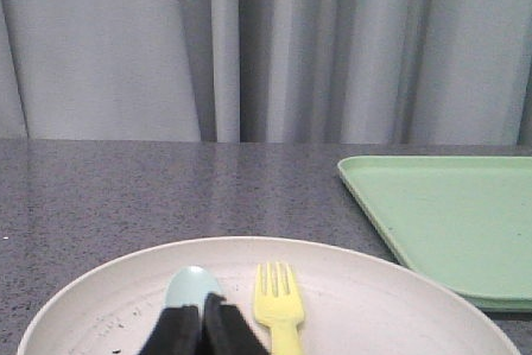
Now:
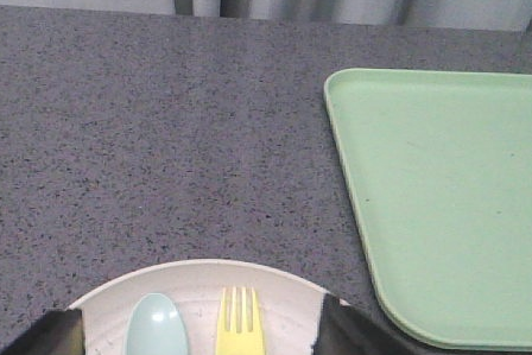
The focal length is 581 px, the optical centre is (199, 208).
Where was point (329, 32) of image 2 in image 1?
[338, 148]
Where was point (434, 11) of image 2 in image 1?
[428, 135]
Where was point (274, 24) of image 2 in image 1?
[289, 144]
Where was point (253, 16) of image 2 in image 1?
[269, 141]
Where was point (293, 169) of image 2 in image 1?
[317, 214]
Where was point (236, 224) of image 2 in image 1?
hidden
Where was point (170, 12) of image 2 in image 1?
[197, 140]
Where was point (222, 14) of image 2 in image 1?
[242, 140]
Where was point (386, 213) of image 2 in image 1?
[410, 235]
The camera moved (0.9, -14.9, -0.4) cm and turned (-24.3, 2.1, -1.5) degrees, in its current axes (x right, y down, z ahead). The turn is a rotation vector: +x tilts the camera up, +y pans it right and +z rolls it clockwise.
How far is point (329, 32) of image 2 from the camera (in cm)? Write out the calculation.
In image 1: (338, 148)
Lens distortion: small
With the camera's turn undone = (338, 148) rotated by (24.3, -2.1, 1.5) degrees = (339, -124)
Shift in y = -124 - 32 = -156 px
Pixels from centre = -124 - 208 = -332 px
Depth = (focal length * move down - pixels from centre * move ahead) / shift = (581 * (-14.9) - (-332) * (-0.4)) / (-156) = (-8656.9 - 132.8) / (-156) = -8789.7 / (-156) = 56.3 cm
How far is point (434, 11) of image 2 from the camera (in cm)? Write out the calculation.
In image 1: (428, 135)
Lens distortion: small
With the camera's turn undone = (428, 135) rotated by (24.3, -2.1, 1.5) degrees = (443, -137)
Shift in y = -137 - 11 = -148 px
Pixels from centre = -137 - 208 = -345 px
Depth = (focal length * move down - pixels from centre * move ahead) / shift = (581 * (-14.9) - (-345) * (-0.4)) / (-148) = (-8656.9 - 138) / (-148) = -8794.9 / (-148) = 59.4 cm
